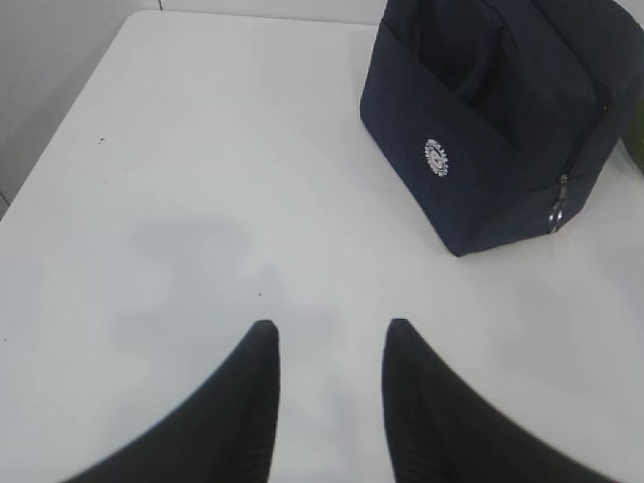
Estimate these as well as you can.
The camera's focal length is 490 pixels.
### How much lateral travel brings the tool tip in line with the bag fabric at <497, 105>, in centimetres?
10.4 centimetres right

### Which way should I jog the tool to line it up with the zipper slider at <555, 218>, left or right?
Right

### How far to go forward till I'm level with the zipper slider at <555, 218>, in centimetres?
23.8 centimetres

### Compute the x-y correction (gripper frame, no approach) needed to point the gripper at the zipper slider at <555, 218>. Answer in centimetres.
16.5 centimetres right, then 5.2 centimetres down

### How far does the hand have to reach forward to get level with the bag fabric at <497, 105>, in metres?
0.211 metres

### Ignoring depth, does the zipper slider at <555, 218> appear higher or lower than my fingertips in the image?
Higher

